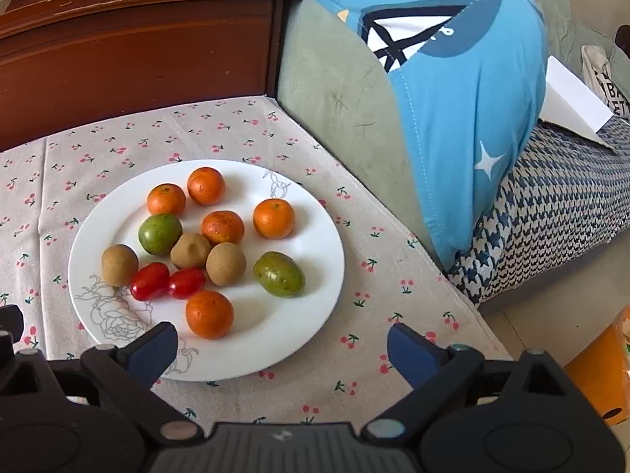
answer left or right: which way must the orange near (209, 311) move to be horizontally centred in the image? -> right
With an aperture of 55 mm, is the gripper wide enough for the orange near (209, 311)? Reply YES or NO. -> YES.
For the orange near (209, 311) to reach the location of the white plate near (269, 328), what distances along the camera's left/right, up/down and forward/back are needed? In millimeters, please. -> 34 to the right / 13 down / 16 forward
